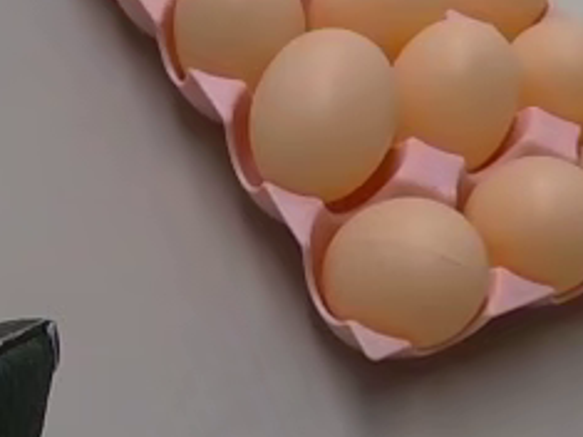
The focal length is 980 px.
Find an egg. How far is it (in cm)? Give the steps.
Location: (408, 261)
Opposite edges: (331, 240), (485, 295)
Size in the image = √((485 − 331)² + (295 − 240)²) = 164 px
Real size ≈ 4.3 cm
Distance from the camera = focal length × real size / size in the image = 980 × 4.3 / 164 = 25.7 cm
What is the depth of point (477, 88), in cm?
28.4
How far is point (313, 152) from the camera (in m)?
0.26
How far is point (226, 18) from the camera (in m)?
0.29
